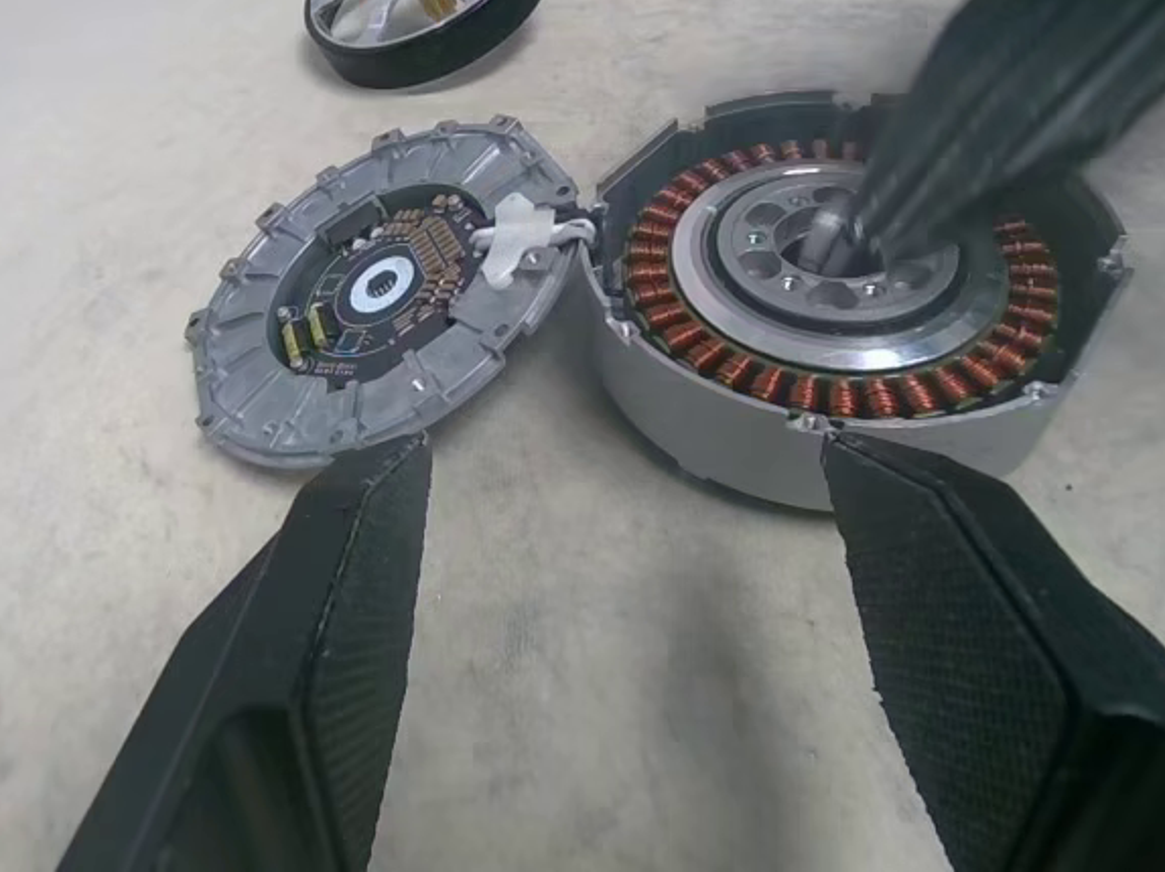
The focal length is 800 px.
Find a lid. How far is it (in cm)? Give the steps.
Location: (364, 315)
Edges: (198, 417), (564, 173)
Size in pixels = sqrt((564 - 198)^2 + (417 - 173)^2) = 440 px
Physical size: about 8.0 cm
Distance = focal length * physical size / size in pixels = 800 * 8.0 / 440 = 14.5 cm
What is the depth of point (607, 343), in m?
0.122
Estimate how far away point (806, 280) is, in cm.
11.7
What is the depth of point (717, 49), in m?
0.196
